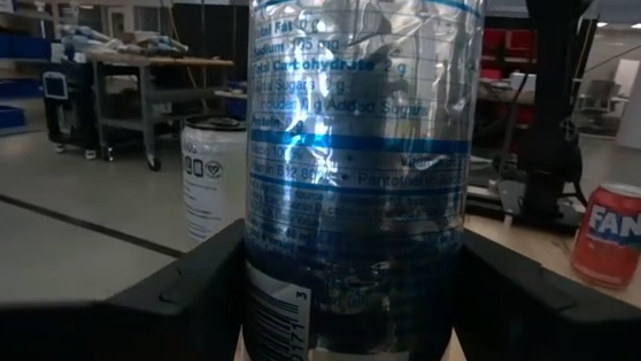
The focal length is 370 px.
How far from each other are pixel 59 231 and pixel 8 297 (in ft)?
2.081

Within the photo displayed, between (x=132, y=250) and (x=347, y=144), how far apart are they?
227.1 cm

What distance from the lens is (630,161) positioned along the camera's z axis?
4.173 metres

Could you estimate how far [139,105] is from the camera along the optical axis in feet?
10.879

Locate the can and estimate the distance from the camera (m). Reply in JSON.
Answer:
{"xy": [357, 162], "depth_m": 0.070}

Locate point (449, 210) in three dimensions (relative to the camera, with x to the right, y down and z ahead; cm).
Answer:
(2.7, 0.6, 7.7)

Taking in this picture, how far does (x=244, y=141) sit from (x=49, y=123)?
3886mm

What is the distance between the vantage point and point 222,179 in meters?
0.217

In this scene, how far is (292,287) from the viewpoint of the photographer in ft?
0.245

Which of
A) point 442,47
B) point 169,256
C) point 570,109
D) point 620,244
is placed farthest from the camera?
point 169,256

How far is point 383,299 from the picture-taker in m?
0.073

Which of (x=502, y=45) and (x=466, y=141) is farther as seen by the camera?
(x=502, y=45)

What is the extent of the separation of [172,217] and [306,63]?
2604 mm

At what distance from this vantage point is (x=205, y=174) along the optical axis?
21.5 centimetres

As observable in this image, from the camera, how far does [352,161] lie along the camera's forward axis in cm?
7.0

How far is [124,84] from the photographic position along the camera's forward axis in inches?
132.13

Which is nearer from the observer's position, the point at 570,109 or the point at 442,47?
the point at 442,47

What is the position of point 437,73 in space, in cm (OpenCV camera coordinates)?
(2.2, -2.1, 7.1)
